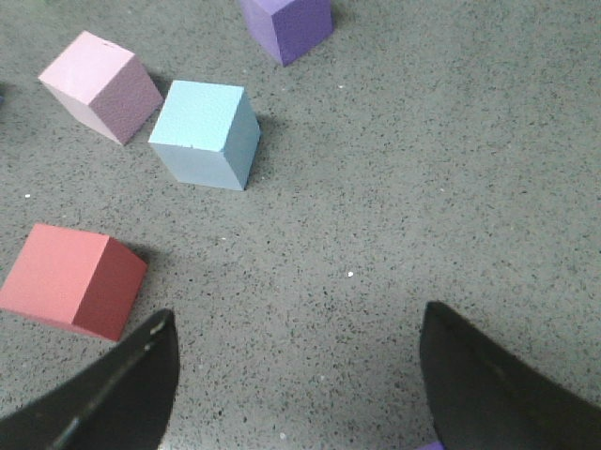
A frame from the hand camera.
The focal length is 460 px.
The light purple cube at <288, 27> is how far from the camera?
Answer: 40.5 cm
Tell the distance of the fingers tips to the blue block at <205, 135>.
Answer: 24.8 cm
What is the lateral distance, with direction, from the gripper tips to the light purple cube at <288, 27>?
Answer: 1.3 cm to the left
